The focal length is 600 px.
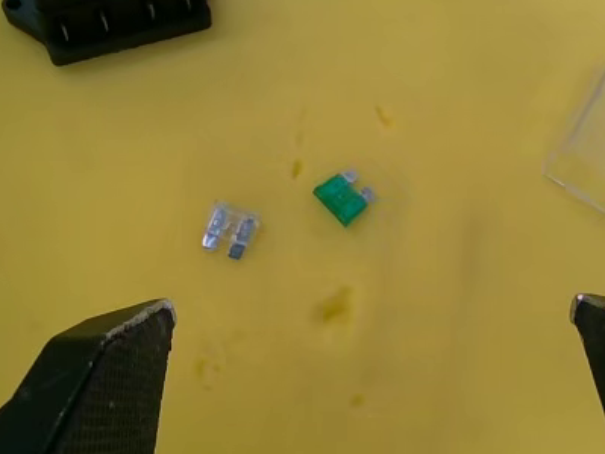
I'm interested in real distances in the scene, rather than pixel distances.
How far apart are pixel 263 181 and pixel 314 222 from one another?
0.03 metres

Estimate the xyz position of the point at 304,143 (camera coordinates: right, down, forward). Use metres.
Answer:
(0.001, -0.032, 0.233)

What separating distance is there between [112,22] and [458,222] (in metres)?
0.15

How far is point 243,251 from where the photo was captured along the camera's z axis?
0.694 feet

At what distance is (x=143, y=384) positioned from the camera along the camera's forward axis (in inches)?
3.44

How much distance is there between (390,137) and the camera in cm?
23.9

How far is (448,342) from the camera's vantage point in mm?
208

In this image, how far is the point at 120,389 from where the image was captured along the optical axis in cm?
7.7

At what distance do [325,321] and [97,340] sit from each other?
0.14 metres

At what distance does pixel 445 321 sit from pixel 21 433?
6.77 inches

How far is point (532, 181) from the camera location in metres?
0.24

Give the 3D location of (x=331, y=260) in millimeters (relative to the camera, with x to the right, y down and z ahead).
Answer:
(11, 12, 217)

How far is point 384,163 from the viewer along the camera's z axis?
0.770ft

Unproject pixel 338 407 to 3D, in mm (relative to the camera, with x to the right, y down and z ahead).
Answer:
(12, 61, 196)

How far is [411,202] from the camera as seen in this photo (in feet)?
0.75

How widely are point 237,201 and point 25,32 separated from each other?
0.355 feet

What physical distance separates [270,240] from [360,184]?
0.04 metres

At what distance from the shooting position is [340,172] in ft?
0.76
